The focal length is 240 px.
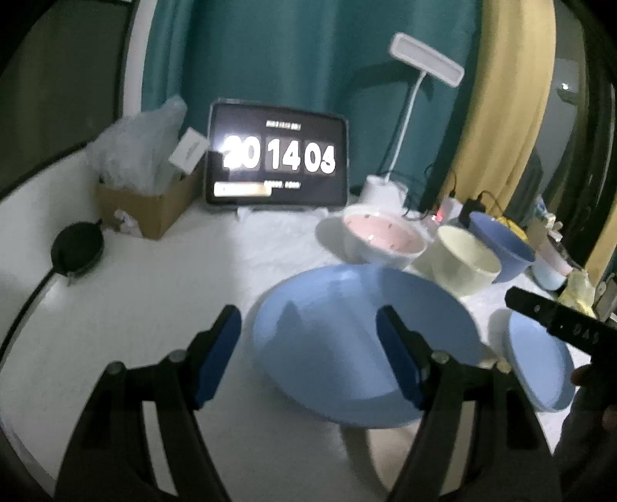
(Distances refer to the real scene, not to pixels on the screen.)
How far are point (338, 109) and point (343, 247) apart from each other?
0.275 m

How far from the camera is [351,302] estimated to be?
0.243 meters

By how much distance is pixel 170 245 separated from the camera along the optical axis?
26.6 centimetres

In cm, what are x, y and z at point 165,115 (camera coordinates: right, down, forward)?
(-18.8, -17.7, 23.6)

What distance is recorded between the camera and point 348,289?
252 mm

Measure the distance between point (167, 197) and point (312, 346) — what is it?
0.773ft

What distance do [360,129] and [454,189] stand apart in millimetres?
229

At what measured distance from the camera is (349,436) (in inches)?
5.28

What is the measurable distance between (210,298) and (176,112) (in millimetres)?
250

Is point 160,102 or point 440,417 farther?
point 160,102

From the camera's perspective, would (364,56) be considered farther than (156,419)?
Yes

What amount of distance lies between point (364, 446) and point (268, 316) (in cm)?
13.6

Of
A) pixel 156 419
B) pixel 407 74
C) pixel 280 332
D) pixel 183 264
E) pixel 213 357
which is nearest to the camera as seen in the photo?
pixel 213 357

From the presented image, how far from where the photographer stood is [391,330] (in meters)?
0.092

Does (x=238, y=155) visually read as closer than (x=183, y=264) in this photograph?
No

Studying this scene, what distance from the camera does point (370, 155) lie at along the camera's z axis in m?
0.429

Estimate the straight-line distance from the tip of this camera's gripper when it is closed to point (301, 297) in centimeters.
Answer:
10.1

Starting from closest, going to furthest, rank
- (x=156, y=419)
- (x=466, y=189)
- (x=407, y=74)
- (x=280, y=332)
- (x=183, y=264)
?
(x=156, y=419), (x=280, y=332), (x=183, y=264), (x=407, y=74), (x=466, y=189)

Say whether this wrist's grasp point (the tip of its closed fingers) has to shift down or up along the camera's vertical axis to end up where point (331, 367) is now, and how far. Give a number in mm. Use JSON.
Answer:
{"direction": "down", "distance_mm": 62}

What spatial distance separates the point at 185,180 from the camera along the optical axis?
0.286 meters

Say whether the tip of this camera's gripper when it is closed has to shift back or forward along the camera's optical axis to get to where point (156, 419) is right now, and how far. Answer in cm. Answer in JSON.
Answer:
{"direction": "back", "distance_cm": 1.9}

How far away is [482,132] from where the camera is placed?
1.154ft

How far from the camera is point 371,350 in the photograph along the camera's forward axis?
0.197 metres

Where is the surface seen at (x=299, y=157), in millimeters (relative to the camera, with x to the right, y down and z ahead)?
(-12, -151, 371)

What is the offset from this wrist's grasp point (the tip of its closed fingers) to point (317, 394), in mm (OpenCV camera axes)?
(8, 72, 21)

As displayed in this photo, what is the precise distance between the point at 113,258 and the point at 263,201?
23.6 centimetres

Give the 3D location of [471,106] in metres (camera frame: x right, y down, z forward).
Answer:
(0.347, -0.299, 0.337)
